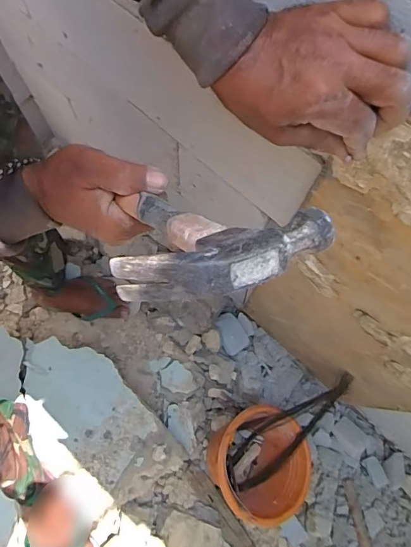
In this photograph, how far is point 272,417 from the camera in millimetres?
996

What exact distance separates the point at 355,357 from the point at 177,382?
20.09 inches

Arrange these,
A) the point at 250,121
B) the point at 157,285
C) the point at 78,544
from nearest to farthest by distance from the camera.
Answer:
the point at 157,285 < the point at 250,121 < the point at 78,544

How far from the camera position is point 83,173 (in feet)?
1.067

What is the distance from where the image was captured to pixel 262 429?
100.7 cm

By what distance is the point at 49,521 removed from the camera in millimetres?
847

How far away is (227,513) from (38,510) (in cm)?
50.3

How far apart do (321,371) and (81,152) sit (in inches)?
37.61

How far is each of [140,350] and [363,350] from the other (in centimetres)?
62.8

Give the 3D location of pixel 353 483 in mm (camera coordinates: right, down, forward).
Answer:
(417, 591, 1149)

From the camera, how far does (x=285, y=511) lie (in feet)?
3.041

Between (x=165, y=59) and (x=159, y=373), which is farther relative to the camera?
(x=159, y=373)

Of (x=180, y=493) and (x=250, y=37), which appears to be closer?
(x=250, y=37)

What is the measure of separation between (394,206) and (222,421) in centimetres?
90.2

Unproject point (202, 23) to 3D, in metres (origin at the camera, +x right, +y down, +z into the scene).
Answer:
(-0.002, -0.175, 0.285)

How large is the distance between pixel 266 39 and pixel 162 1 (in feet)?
0.250

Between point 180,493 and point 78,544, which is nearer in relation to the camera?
point 78,544

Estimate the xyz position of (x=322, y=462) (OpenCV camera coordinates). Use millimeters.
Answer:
(321, 519, 1124)

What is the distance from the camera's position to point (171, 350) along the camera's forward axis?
1.161 metres

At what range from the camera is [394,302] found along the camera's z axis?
0.538 meters

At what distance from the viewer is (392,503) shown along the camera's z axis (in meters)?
1.132

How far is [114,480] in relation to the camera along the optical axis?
0.946 meters

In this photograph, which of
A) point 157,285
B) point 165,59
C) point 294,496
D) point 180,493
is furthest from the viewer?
point 180,493
